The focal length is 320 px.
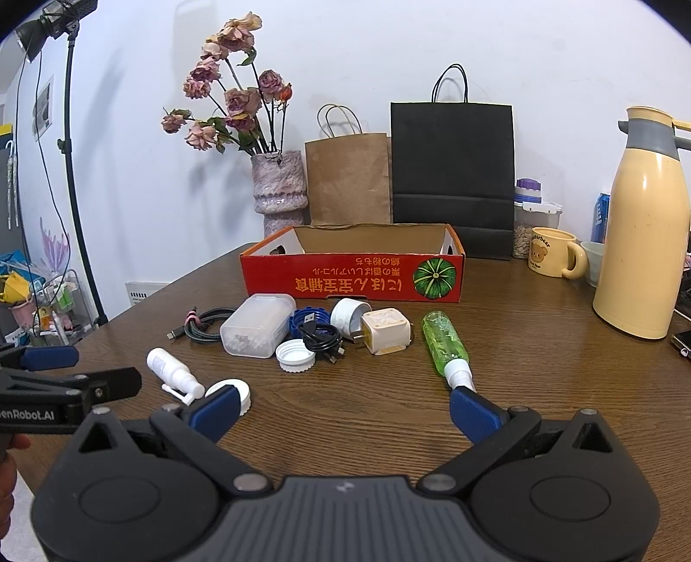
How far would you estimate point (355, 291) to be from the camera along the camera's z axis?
0.450m

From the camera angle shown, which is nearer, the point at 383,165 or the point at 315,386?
the point at 315,386

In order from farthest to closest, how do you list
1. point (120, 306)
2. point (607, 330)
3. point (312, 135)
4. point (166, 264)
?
point (120, 306)
point (166, 264)
point (312, 135)
point (607, 330)

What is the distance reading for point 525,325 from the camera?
36.2cm

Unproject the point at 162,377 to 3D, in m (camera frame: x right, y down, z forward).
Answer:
(-0.186, 0.065, 0.282)

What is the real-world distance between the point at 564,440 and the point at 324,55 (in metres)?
0.869

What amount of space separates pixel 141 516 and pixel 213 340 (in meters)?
0.348

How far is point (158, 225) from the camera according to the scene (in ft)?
3.249

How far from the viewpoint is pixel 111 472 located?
0.155ft

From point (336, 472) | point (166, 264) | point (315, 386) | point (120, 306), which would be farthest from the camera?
point (120, 306)

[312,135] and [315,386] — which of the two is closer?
[315,386]

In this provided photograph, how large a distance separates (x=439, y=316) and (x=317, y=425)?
16.9cm

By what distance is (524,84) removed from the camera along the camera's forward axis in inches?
20.00

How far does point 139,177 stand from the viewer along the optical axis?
3.047 feet

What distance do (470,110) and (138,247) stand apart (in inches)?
48.16

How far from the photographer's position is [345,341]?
1.167 feet

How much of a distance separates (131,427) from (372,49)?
0.833 m

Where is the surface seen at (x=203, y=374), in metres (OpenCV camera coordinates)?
(-0.152, 0.066, 0.312)

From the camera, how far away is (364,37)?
561 mm

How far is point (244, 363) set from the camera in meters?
0.329

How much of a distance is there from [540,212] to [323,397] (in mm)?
558

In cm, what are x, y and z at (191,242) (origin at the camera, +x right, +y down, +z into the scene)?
(-52.2, -23.5, 97.5)

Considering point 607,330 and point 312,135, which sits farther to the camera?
point 312,135
